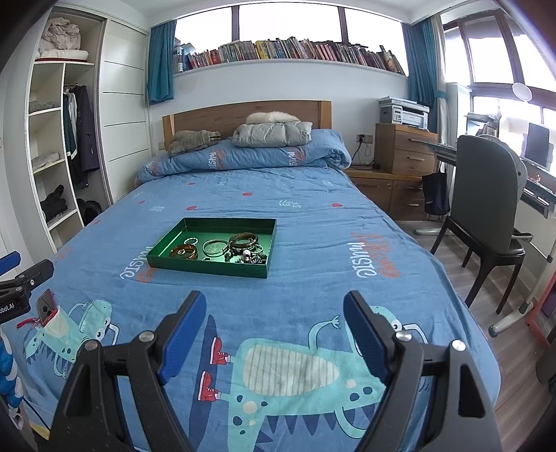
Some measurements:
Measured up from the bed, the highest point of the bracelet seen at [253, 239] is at 2 centimeters.
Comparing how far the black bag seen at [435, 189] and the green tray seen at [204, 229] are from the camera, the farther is the black bag.
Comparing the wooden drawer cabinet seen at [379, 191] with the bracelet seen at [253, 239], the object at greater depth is the wooden drawer cabinet.
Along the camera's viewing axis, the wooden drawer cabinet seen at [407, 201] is 161 centimeters out.
